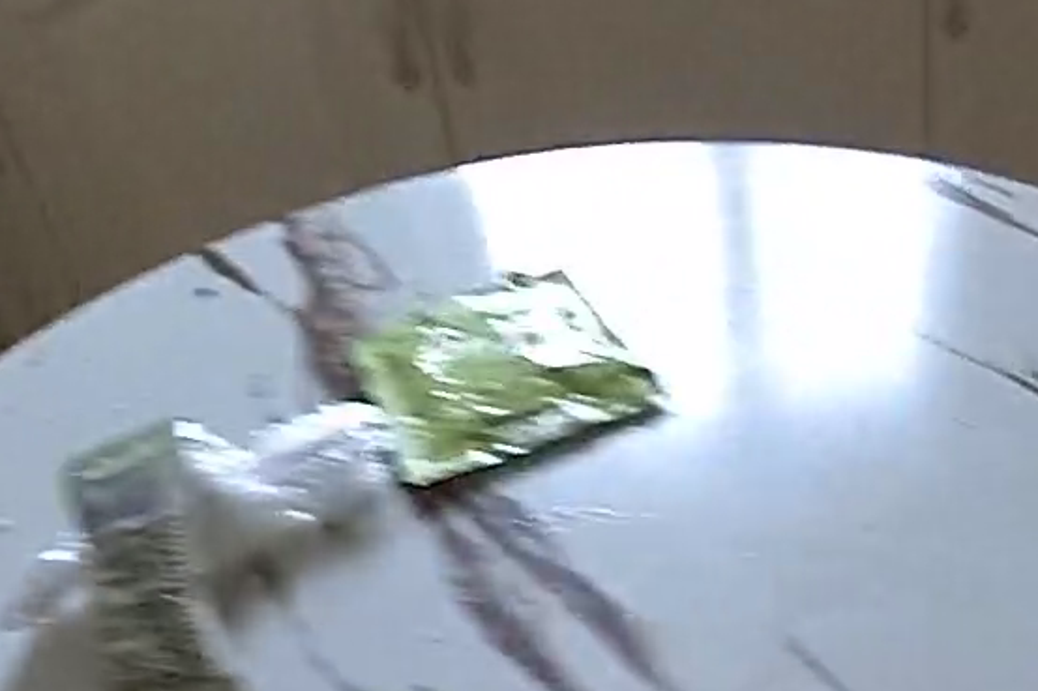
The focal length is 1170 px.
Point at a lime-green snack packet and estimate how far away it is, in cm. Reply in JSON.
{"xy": [497, 375], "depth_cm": 33.1}
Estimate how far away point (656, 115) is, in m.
0.94
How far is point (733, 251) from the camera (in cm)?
36.4
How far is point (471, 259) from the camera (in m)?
0.39
